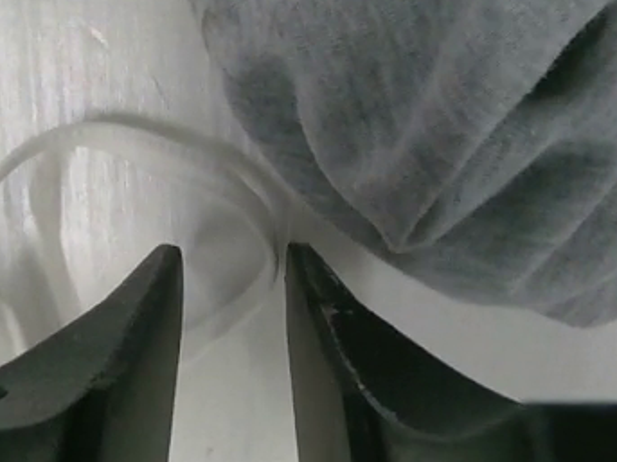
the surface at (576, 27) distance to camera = 8.9 cm
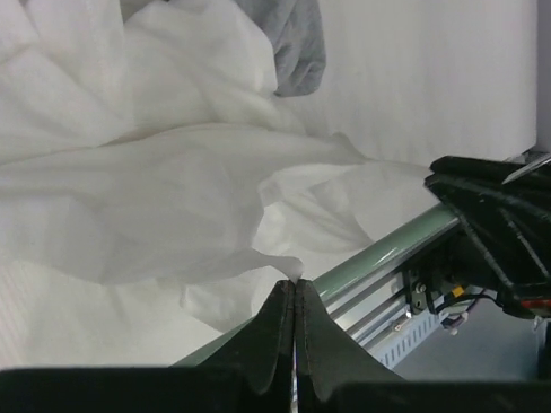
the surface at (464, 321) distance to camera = 59.2 cm
